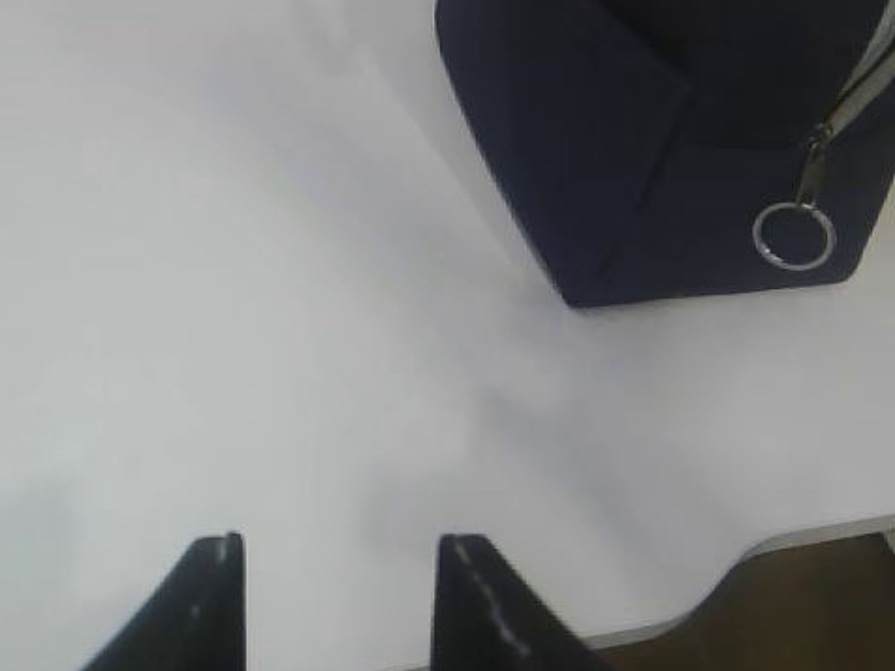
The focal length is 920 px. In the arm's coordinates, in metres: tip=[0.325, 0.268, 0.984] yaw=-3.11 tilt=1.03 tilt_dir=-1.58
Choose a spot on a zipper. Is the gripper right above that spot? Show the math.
Zipper: at (884, 61)
Going straight down, the gripper lands: below the image
Gap right in the image ≈ 0.161 m
Gap up in the image ≈ 0.190 m
Image right, in the arm's axes = (cos(yaw), sin(yaw)) = (cos(-3.11), sin(-3.11)) = (-1.000, -0.032)
Image up, in the arm's axes = (-sin(yaw), cos(yaw)) = (0.032, -1.000)
Move = gap right × image right + gap up × image up = 0.161 × (-1.000, -0.032) + 0.190 × (0.032, -1.000) = (-0.155, -0.195) m
New position = tip + move = (0.325, 0.268) + (-0.155, -0.195) = (0.170, 0.073) m
Distance to move = √((-0.155)² + (-0.195)²) = 0.249 m
Lined up (within 0.02 m)? 0.249 ≥ 0.02, so no
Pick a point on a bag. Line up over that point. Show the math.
Bag: at (692, 111)
Going straight down, the gripper lands: below the image
Gap right in the image ≈ 0.110 m
Gap up in the image ≈ 0.184 m
Image right, in the arm's axes = (cos(yaw), sin(yaw)) = (cos(-3.11), sin(-3.11)) = (-1.000, -0.032)
Image up, in the arm's axes = (-sin(yaw), cos(yaw)) = (0.032, -1.000)
Move = gap right × image right + gap up × image up = 0.110 × (-1.000, -0.032) + 0.184 × (0.032, -1.000) = (-0.104, -0.188) m
New position = tip + move = (0.325, 0.268) + (-0.104, -0.188) = (0.221, 0.080) m
Distance to move = √((-0.104)² + (-0.188)²) = 0.215 m
Lined up to begin with (within 0.02 m)? 0.215 ≥ 0.02, so no
